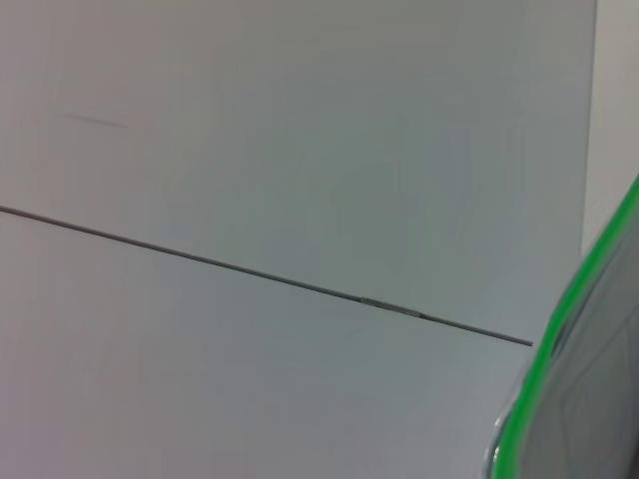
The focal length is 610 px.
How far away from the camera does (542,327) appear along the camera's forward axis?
439 millimetres

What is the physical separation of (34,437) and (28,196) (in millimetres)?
170

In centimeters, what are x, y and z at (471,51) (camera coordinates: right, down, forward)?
(13.0, -15.6, 50.1)

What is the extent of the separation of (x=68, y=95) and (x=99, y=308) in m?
0.169

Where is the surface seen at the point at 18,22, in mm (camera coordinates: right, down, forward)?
(-231, -173, 483)

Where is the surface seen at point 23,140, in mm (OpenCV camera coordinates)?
(-216, -76, 458)

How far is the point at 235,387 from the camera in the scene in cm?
42.0

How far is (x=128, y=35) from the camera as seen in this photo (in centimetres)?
48.7

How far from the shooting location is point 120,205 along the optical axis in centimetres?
45.1

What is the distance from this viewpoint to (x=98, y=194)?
0.452 m

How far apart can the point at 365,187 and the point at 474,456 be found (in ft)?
0.674

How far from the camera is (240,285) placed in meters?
0.439

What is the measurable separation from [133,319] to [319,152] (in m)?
0.185

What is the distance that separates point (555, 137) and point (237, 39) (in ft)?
0.867

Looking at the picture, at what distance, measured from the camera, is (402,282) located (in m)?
0.446

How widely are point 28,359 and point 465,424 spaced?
0.302 meters

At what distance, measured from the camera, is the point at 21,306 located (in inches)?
16.80

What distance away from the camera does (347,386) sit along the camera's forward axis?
424 mm
